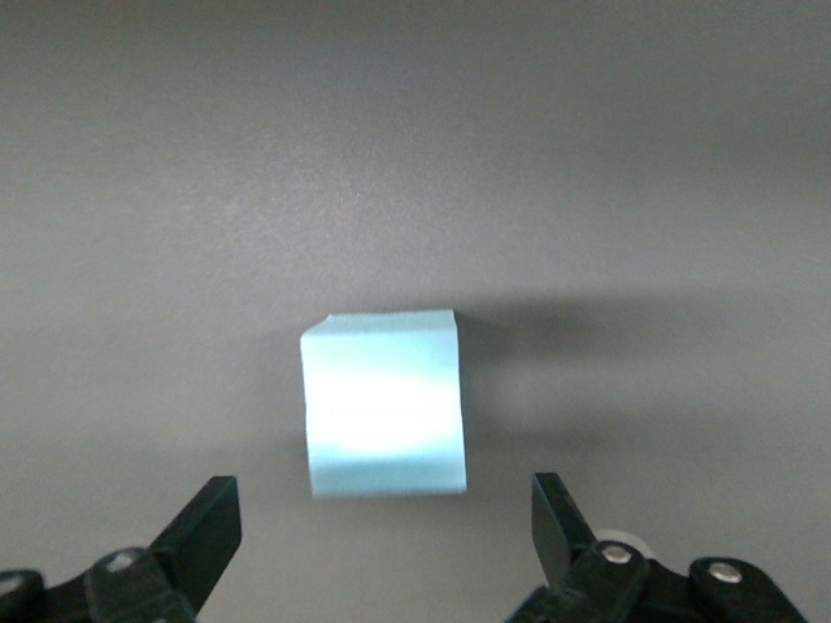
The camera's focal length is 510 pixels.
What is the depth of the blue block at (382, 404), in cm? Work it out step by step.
True size: about 5.5 cm
Edge pixels: (305, 409), (462, 400)
Size in pixels = sqrt((462 - 305)^2 + (409 - 400)^2) = 157 px
Distance = focal length * true size / size in pixels = 510 * 5.5 / 157 = 17.9 cm
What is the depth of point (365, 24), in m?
0.221
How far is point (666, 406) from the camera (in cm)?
23.8
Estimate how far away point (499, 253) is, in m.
0.232
